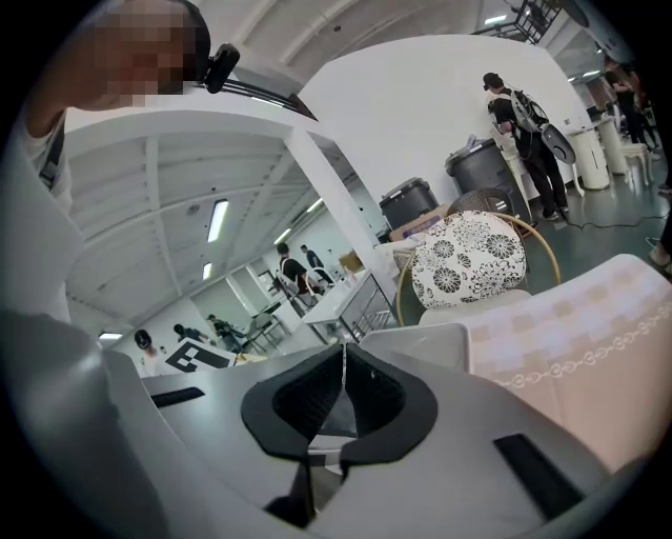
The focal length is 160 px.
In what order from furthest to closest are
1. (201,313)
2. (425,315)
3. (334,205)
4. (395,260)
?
(201,313), (334,205), (395,260), (425,315)

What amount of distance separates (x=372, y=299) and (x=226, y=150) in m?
2.412

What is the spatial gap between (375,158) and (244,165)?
1.899 meters

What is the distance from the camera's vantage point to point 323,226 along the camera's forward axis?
185.62 inches

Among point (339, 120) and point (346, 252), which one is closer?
point (339, 120)

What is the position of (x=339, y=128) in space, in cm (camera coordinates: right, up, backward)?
(3.2, 219.6, -200.5)

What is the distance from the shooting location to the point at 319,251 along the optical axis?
509.0 centimetres

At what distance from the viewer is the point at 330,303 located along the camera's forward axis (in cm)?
135.1

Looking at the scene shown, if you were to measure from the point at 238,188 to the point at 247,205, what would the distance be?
771mm

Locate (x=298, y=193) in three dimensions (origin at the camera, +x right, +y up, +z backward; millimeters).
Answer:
(-985, 1964, -3821)

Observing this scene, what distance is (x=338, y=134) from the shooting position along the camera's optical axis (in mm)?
2057

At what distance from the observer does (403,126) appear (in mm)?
1584

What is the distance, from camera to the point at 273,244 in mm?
4664

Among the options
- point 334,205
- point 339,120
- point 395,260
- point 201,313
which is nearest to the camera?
point 395,260

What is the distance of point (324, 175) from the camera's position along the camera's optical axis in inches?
62.43

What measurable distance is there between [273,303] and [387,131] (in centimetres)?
496.6

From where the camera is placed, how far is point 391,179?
2.001 m

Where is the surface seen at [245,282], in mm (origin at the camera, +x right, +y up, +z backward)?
(-2822, -412, -4601)

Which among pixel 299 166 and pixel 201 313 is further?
pixel 201 313

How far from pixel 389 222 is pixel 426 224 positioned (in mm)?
497

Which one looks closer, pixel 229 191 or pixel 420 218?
pixel 420 218

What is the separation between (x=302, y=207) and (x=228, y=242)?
222.5 cm

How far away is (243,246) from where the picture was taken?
436.9 centimetres
